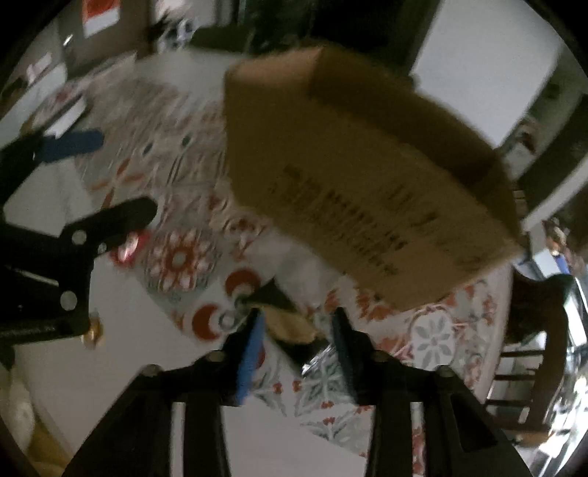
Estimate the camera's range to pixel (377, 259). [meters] 0.175
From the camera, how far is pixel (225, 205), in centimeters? 24.4
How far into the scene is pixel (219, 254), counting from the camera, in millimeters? 218
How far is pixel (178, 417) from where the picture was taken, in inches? 5.6
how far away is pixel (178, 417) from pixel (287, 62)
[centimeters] 34.2
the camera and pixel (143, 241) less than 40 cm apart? Yes.
